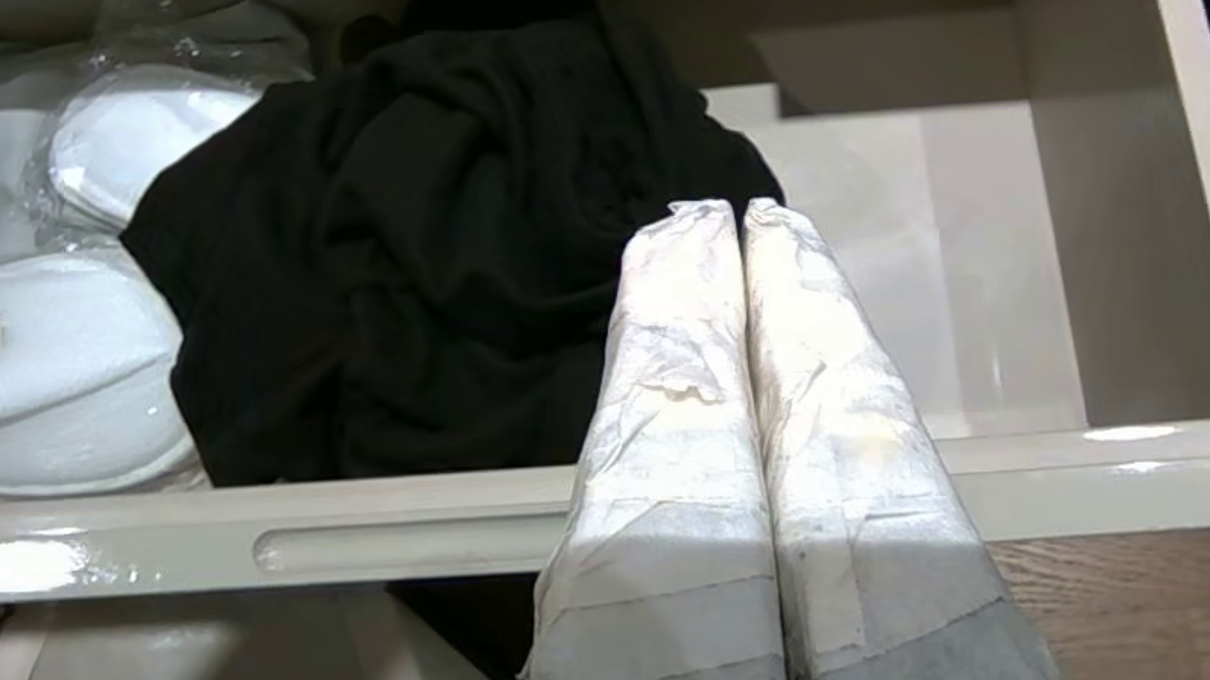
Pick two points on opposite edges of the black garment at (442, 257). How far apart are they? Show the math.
True span ≈ 25.8 cm
Edge pixels: (196, 449), (678, 76)
Span in the image = √((678 - 196)² + (449 - 76)²) = 609 px
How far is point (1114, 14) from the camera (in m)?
0.390
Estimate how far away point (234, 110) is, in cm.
48.9
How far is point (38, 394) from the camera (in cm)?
45.9
